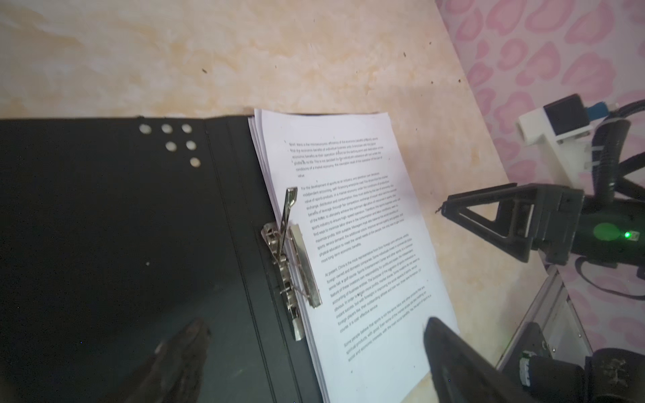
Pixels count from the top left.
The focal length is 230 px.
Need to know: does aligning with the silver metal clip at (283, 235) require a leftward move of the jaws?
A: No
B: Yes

B: Yes

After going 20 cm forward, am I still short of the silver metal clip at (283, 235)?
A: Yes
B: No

B: No

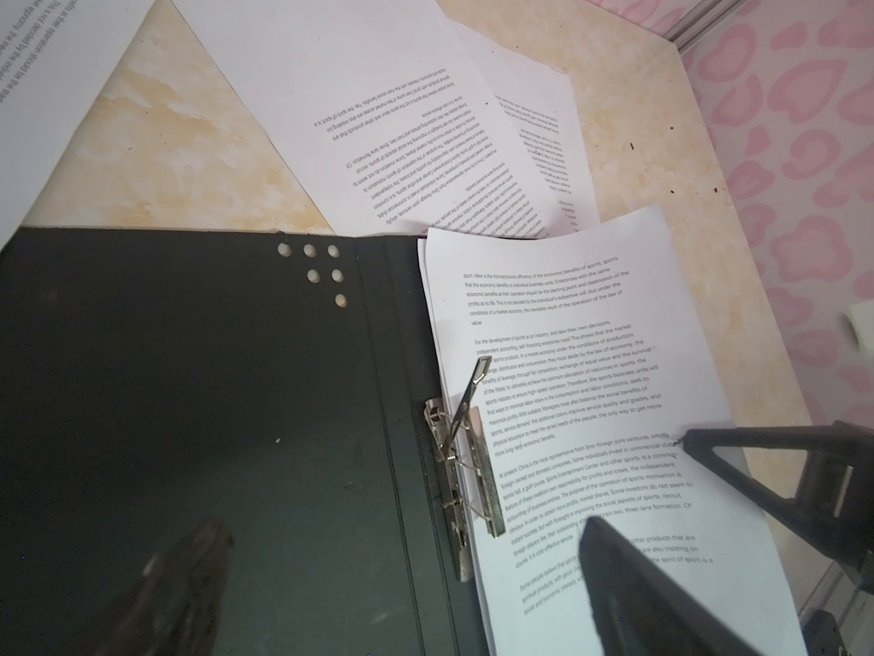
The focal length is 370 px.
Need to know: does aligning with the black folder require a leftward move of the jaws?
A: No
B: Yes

B: Yes

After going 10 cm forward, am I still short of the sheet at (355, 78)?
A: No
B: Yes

B: Yes

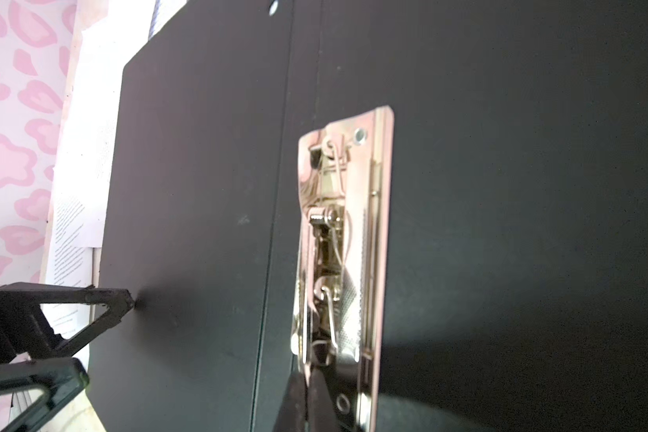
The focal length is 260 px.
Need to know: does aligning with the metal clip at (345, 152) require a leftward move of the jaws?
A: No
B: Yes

A: No

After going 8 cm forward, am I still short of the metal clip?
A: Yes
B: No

B: No

